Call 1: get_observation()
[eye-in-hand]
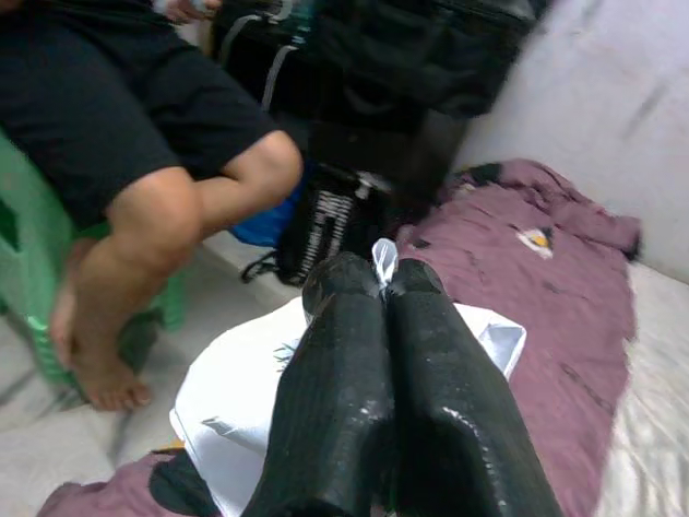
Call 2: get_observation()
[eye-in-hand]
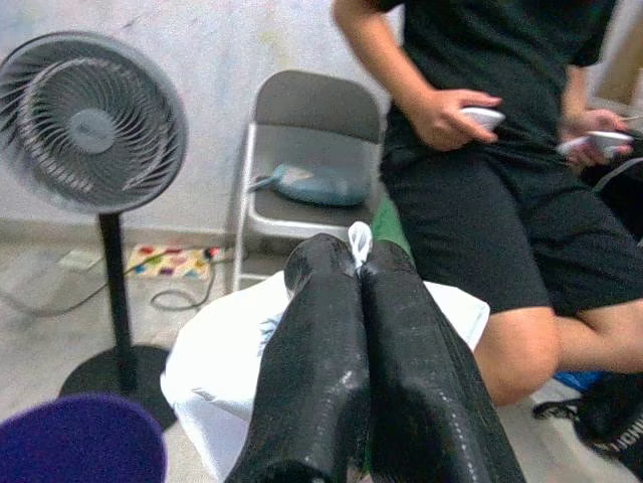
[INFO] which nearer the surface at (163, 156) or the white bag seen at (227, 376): the white bag seen at (227, 376)
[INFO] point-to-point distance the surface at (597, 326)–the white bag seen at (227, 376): 75.5 centimeters
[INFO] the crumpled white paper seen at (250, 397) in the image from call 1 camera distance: 10.3 centimeters
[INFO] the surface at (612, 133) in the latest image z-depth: 74.8 centimeters
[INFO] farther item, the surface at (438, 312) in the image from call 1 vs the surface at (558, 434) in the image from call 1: the surface at (558, 434) in the image from call 1
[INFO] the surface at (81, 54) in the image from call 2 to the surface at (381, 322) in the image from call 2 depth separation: 50.8 centimeters
